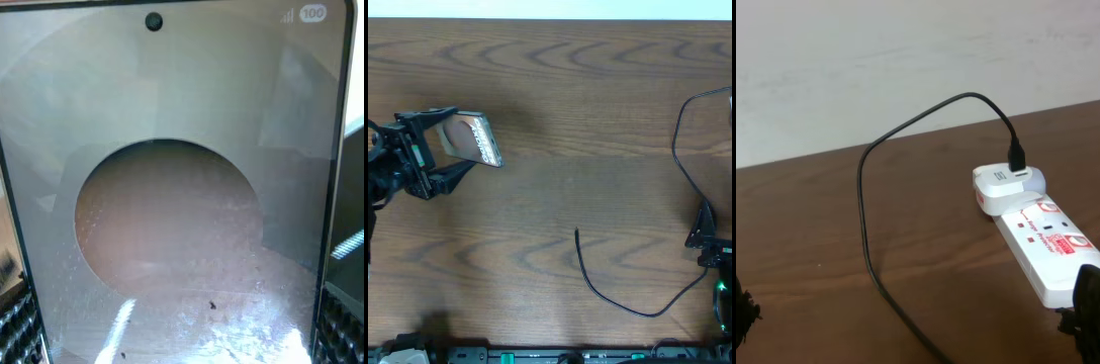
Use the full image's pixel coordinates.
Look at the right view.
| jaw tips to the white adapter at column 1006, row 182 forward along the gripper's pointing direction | 23.8 cm |
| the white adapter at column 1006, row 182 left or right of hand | Right |
